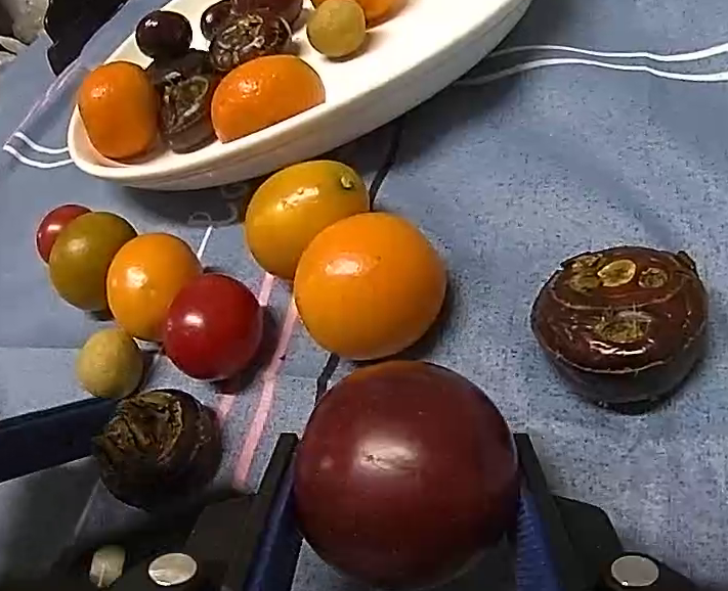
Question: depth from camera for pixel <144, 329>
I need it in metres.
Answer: 0.192 metres

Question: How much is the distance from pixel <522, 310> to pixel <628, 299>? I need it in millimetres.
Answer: 37 millimetres

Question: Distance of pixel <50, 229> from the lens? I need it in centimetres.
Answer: 25.3 centimetres

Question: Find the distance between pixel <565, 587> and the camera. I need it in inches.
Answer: 2.9 inches

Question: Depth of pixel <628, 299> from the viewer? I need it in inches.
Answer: 5.0 inches

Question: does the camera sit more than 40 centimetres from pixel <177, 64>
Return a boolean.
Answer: false

